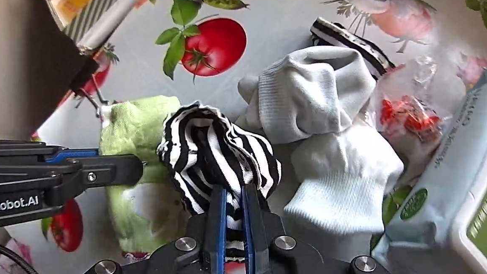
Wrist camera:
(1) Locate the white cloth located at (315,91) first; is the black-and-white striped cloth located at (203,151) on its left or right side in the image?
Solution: left
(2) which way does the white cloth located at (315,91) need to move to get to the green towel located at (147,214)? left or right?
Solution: left
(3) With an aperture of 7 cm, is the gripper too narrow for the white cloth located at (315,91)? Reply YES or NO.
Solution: NO
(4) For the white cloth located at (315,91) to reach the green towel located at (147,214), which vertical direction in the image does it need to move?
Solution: down
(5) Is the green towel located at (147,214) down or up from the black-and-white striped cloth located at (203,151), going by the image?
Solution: down
